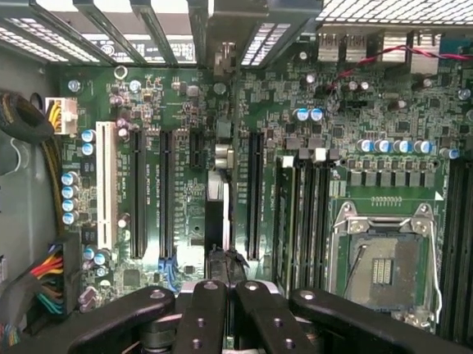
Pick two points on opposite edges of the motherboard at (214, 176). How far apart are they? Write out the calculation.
Real span ≈ 27.5 cm
Edge pixels: (63, 165), (446, 194)
Span in the image = √((446 − 63)² + (194 − 165)²) = 384 px
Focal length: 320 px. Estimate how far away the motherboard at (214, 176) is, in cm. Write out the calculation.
Depth = focal length × real span / span in the image = 320 × 27.5 / 384 = 22.9 cm
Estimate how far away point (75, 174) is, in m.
0.227
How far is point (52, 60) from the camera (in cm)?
20.2
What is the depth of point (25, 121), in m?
0.179
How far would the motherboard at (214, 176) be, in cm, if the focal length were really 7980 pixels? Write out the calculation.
Depth = focal length × real span / span in the image = 7980 × 27.5 / 384 = 571.5 cm
